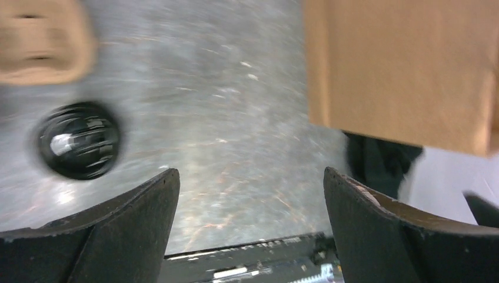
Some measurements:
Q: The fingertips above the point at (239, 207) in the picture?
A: Yes.
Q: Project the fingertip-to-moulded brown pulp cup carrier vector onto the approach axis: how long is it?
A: Ignoring sideways offset, the moulded brown pulp cup carrier is ahead of the fingertips along the approach axis by 20.3 cm.
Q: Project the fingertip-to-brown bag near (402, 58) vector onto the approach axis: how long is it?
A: Ignoring sideways offset, the brown bag near (402, 58) is ahead of the fingertips along the approach axis by 21.5 cm.
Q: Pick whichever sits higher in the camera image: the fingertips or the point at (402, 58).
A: In the camera image, the point at (402, 58) appears higher than the fingertips.
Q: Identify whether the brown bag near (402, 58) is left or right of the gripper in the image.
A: Relative to the end effector, the brown bag near (402, 58) falls on the right.
